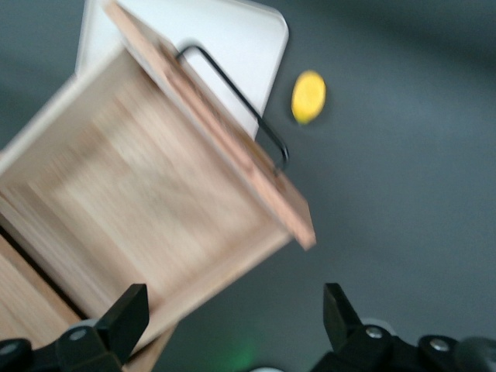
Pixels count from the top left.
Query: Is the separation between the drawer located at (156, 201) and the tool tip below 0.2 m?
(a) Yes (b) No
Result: b
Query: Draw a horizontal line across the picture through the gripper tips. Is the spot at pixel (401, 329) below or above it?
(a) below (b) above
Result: a
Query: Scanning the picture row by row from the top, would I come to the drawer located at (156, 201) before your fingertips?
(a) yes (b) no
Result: a
